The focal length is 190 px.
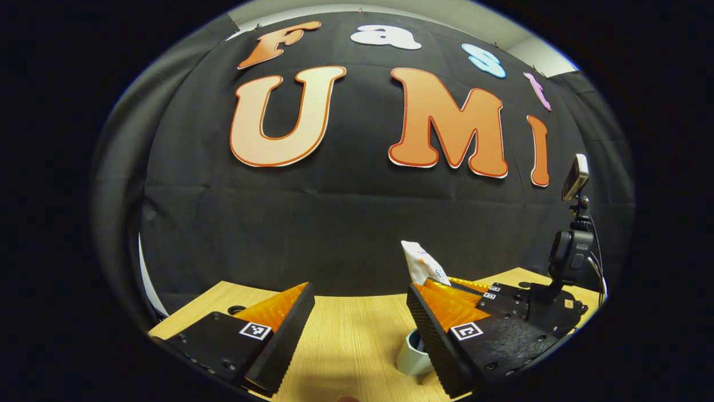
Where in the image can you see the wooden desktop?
[351, 338]

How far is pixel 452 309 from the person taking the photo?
0.084 meters

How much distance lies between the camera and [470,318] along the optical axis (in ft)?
0.230

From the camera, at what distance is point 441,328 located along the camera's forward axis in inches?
2.63

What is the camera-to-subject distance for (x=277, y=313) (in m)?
0.085

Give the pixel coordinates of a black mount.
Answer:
(569, 252)

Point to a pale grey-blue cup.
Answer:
(413, 354)

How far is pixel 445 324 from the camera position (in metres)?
0.072
